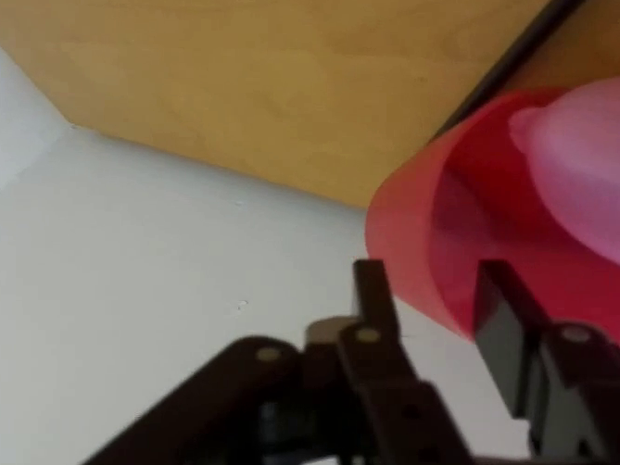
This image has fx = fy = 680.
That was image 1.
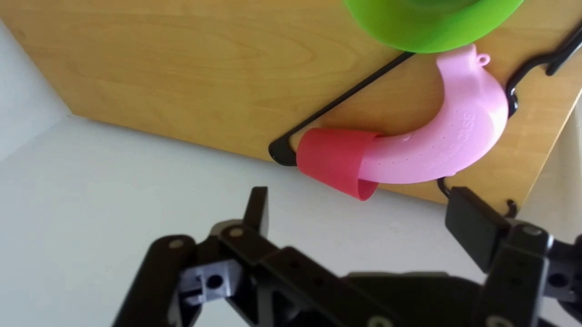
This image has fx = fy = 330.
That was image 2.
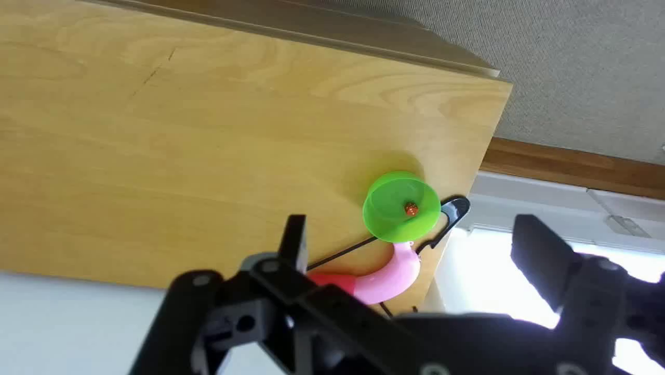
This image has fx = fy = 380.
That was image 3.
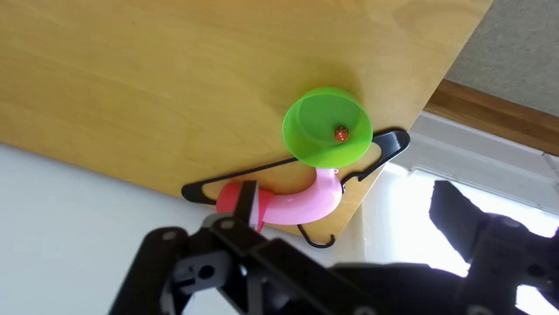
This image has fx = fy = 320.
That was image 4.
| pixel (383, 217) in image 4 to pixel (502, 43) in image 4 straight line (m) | 0.80 |
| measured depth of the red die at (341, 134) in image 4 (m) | 0.48 |
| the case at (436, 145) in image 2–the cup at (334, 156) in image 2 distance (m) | 0.10 |
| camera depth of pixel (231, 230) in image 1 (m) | 0.43 |
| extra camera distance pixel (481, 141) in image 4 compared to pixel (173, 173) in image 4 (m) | 0.57 |
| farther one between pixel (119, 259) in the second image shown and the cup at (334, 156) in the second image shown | pixel (119, 259) in the second image shown |
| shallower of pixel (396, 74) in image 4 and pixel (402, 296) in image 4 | pixel (402, 296) in image 4 |
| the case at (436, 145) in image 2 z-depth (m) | 0.32 |
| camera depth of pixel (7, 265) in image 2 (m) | 0.46 |
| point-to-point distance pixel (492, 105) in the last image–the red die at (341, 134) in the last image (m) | 1.04 |
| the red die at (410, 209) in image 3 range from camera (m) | 0.64 |
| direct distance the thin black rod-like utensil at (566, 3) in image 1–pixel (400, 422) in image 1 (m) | 0.13 |
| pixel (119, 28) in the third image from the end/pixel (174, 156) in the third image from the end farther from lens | pixel (174, 156) in the third image from the end |
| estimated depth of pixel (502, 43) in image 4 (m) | 1.10 |
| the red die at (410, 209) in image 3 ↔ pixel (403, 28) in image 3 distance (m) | 0.41 |
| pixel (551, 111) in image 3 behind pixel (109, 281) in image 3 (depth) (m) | 0.69 |
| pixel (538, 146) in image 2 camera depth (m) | 0.32 |
